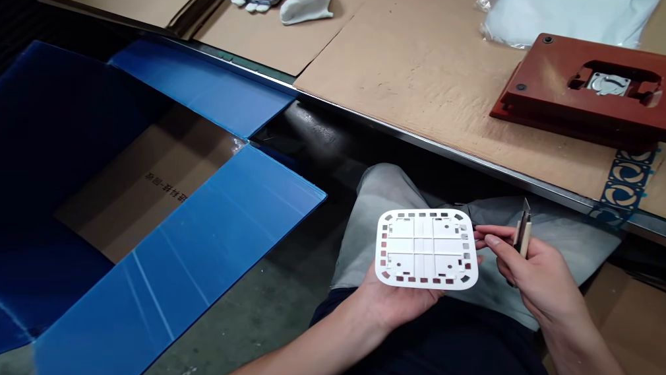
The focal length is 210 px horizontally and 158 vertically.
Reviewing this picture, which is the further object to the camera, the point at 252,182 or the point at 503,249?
the point at 252,182

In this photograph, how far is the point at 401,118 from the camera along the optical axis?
0.30m

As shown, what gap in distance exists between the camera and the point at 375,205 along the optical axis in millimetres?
451

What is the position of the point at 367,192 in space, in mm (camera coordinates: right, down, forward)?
(85, 15, 502)

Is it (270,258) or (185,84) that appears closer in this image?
(185,84)

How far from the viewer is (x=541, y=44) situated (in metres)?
0.19

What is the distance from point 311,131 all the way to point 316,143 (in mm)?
89

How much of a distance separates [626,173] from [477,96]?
0.799 feet

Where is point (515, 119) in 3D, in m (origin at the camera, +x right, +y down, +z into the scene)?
(0.250, -0.128, 0.237)

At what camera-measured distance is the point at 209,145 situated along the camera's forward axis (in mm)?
684

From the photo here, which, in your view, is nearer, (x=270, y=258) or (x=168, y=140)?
(x=168, y=140)

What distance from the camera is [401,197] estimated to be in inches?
18.43

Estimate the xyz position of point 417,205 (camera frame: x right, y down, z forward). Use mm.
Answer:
(193, 54, 457)

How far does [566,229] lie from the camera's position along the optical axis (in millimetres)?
266

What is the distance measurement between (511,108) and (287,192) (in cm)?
35.6

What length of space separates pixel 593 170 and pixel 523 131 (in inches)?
4.49

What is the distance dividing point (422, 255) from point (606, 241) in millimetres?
373

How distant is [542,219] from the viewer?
306mm

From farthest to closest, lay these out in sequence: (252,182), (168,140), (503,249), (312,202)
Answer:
(168,140) → (252,182) → (312,202) → (503,249)

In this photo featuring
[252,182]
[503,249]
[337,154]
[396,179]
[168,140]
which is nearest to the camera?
[503,249]

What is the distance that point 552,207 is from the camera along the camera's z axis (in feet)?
1.03

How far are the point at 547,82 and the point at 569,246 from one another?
332 mm

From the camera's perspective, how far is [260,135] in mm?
1238
